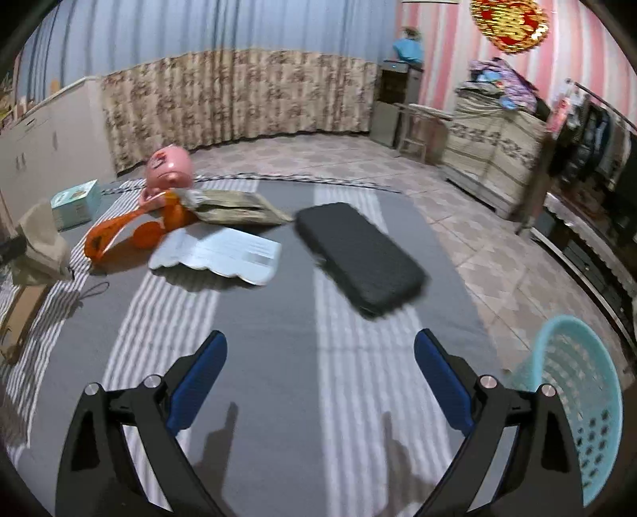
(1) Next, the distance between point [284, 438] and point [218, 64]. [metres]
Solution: 2.346
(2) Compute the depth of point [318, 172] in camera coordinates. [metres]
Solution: 1.628
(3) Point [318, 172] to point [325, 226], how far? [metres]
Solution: 1.483
